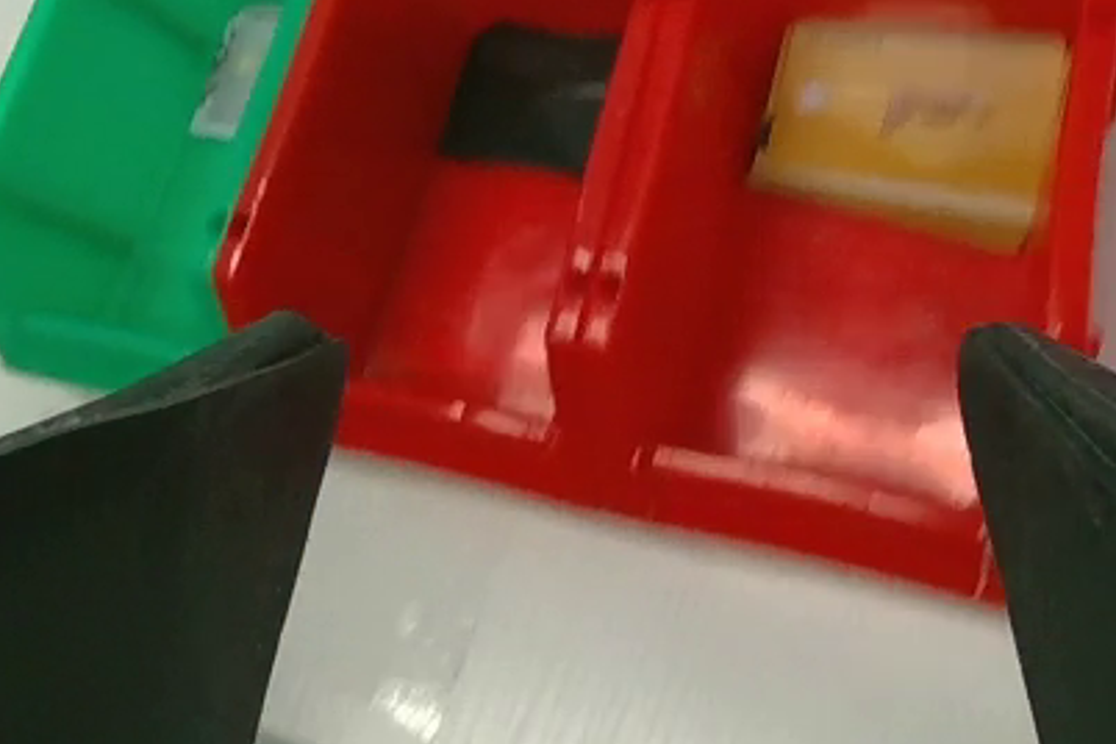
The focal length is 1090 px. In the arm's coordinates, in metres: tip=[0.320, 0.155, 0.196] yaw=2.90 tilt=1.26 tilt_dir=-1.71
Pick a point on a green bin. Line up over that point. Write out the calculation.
Green bin: at (106, 162)
Spot straight below the gripper: (858, 499)
Gap right in the picture ≈ -0.269 m
Gap up in the picture ≈ 0.129 m
Picture right, in the arm's axes = (cos(yaw), sin(yaw)) = (cos(2.90), sin(2.90)) = (-0.971, 0.239)
Picture up, in the arm's axes = (-sin(yaw), cos(yaw)) = (-0.239, -0.971)
Move = gap right * picture right + gap up * picture up = -0.269 * (-0.971, 0.239) + 0.129 * (-0.239, -0.971) = (0.230, -0.190) m
New position = tip + move = (0.320, 0.155) + (0.230, -0.190) = (0.550, -0.035) m
Distance to move = sqrt(0.230^2 + (-0.190)^2) = 0.298 m
Lined up before moving (within 0.02 m)? 0.298 >= 0.02, so no
